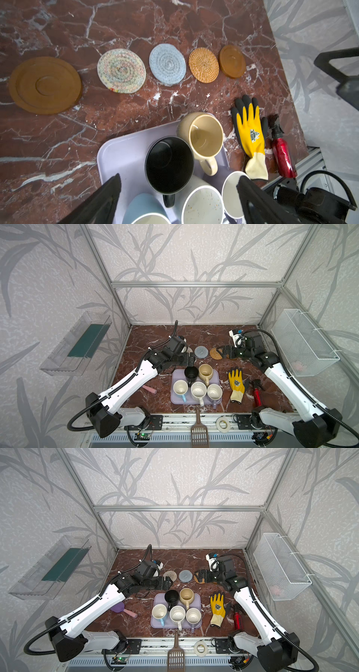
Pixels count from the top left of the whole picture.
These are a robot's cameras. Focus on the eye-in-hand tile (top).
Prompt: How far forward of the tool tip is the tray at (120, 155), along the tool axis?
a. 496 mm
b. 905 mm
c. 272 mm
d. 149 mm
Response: d.

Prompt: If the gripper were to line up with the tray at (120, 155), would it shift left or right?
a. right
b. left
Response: b.

